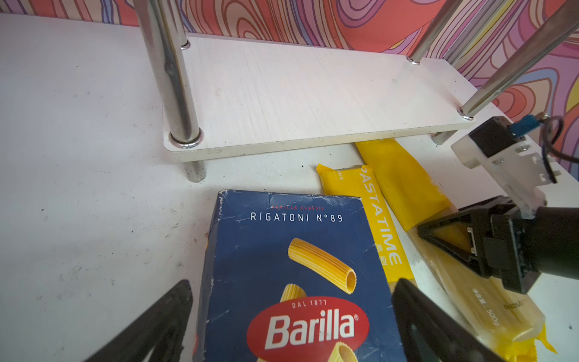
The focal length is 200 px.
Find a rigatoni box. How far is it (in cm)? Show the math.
Position in the image: (282, 266)
Opposite edges: (202, 275), (385, 275)
Apparent size = 385 - 202 = 183 px
Physical size ≈ 14.7 cm
Depth = focal length · physical size / apparent size = 200 · 14.7 / 183 = 16.1 cm
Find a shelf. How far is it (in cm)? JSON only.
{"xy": [313, 94], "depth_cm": 29.0}
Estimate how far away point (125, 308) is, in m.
0.17
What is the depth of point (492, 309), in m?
0.22
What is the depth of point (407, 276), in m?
0.23
